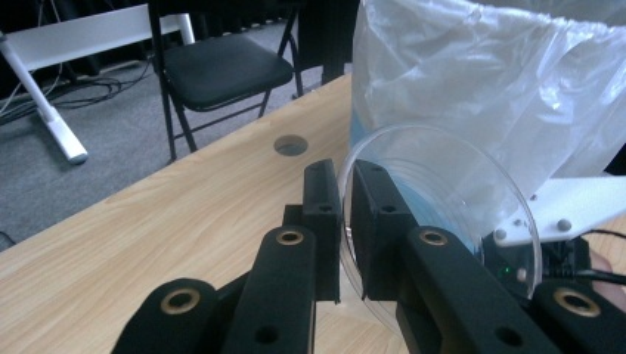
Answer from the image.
estimated depth of the surface at [31, 261]:
32.4 centimetres
far object the surface at [151, 227] vs the surface at [620, 199]:
the surface at [151, 227]
the surface at [107, 179] camera distance:
120.8 centimetres
nearer the camera, the surface at [445, 118] or the surface at [296, 165]:
the surface at [445, 118]
the surface at [533, 92] distance from lens:
17.6 centimetres
straight-line distance the surface at [445, 118] to the surface at [533, 92]:
4.9 centimetres
